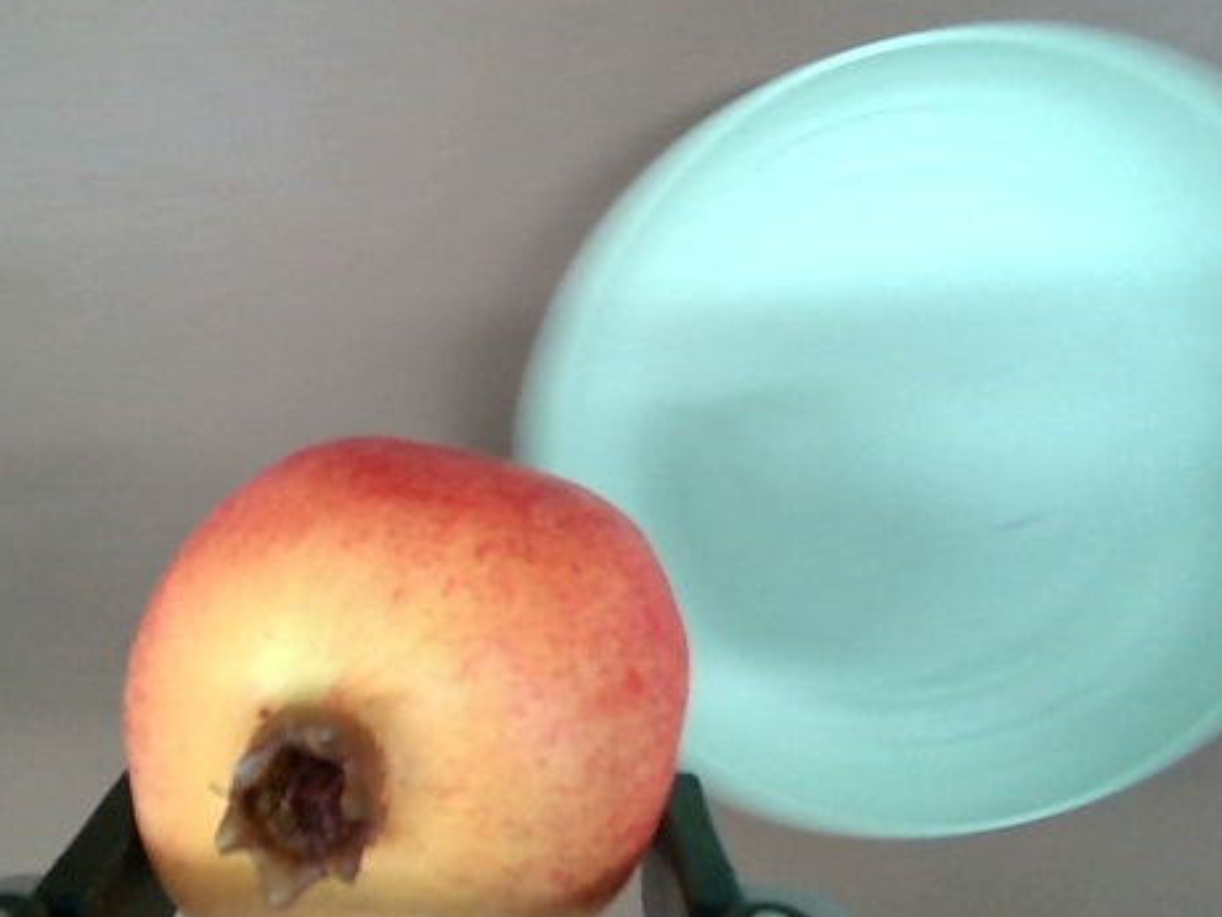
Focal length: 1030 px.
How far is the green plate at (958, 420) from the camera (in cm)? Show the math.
Physical size ≈ 22.7 cm
Edge pixels: (922, 35), (922, 836)
Size in pixels = 836 - 35 = 801 px
Distance = focal length × physical size / size in pixels = 1030 × 22.7 / 801 = 29.2 cm
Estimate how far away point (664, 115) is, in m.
0.284
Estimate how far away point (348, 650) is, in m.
0.115
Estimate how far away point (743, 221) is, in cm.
28.3
